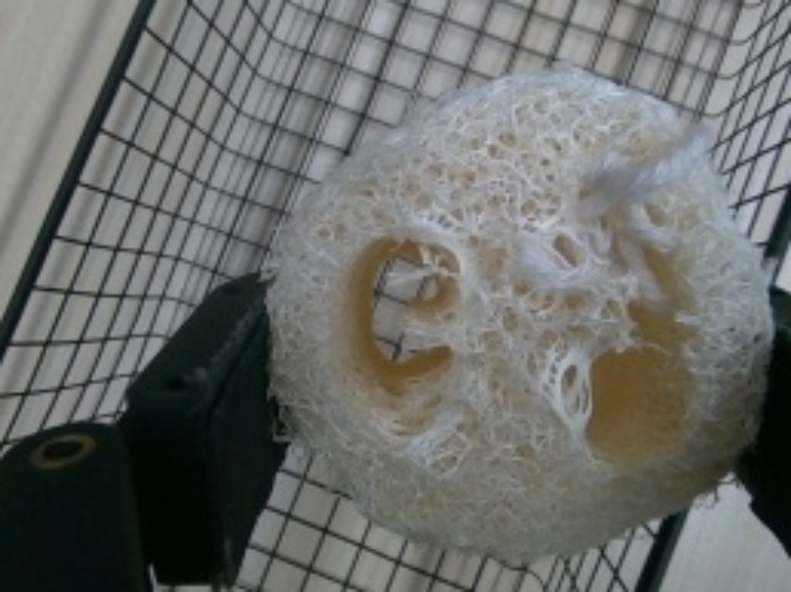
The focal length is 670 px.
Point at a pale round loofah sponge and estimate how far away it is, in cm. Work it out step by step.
Position in the image: (528, 219)
Edge pixels: (288, 419), (737, 230)
Size in the image = √((737 − 288)² + (419 − 230)²) = 487 px
True size ≈ 6.0 cm
Depth = focal length × true size ÷ size in the image = 670 × 6.0 ÷ 487 = 8.3 cm
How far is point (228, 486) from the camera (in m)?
0.07
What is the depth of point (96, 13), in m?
0.23
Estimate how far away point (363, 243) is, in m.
0.08
